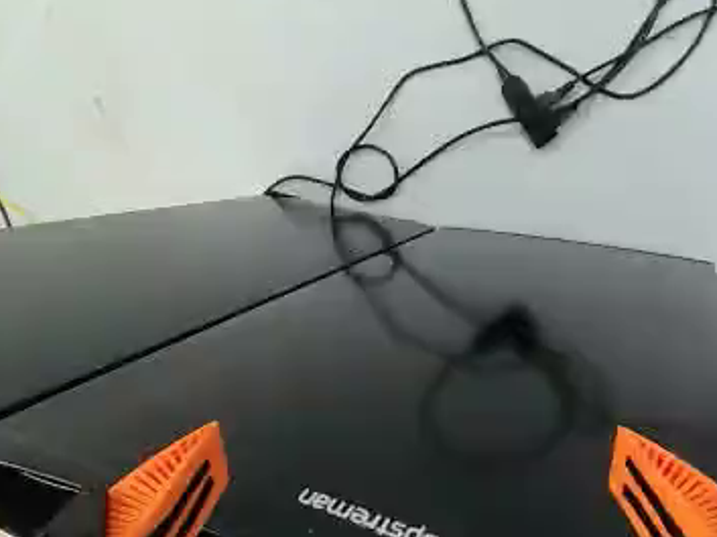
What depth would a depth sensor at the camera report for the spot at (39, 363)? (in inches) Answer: 13.6
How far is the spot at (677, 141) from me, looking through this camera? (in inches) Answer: 28.7
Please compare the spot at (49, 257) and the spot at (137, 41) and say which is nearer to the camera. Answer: spot at (49, 257)
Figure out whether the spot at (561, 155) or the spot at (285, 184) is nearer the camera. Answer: spot at (561, 155)
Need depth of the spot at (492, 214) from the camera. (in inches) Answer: 35.3
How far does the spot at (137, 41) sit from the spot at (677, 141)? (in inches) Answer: 44.6
